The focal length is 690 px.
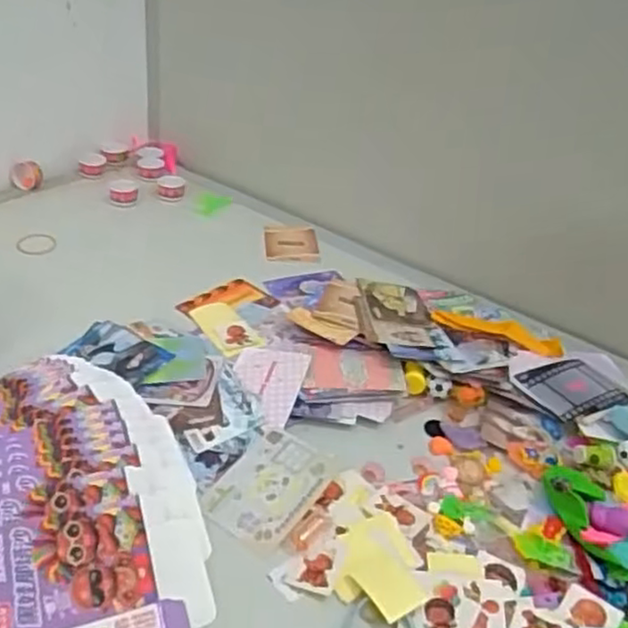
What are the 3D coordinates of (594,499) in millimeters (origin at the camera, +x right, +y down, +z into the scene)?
(194, 127, 499)

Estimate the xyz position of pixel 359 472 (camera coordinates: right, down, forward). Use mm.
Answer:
(33, 114, 517)

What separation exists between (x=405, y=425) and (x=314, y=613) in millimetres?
185

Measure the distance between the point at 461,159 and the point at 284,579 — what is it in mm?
335

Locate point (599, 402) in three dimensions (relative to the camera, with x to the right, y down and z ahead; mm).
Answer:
(236, 72, 587)

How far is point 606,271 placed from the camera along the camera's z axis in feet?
2.19

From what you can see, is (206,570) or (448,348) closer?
(206,570)

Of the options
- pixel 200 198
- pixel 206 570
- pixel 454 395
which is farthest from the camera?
pixel 200 198

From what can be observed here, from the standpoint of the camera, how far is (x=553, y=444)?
555mm

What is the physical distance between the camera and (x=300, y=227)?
2.765 feet

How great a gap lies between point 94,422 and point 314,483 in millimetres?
159

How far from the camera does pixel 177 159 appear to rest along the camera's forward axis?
0.97 metres

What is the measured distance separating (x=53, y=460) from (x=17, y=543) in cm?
5.7

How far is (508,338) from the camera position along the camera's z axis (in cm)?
65.2

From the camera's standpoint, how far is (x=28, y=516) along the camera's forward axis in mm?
423

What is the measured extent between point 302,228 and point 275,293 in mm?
154

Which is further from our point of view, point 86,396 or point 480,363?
point 480,363

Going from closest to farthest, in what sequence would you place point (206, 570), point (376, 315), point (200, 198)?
point (206, 570) → point (376, 315) → point (200, 198)

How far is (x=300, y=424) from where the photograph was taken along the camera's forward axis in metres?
0.55

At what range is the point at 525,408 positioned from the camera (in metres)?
0.59

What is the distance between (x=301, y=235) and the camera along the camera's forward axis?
827mm

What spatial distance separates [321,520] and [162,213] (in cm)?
49.5

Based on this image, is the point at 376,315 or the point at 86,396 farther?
the point at 376,315
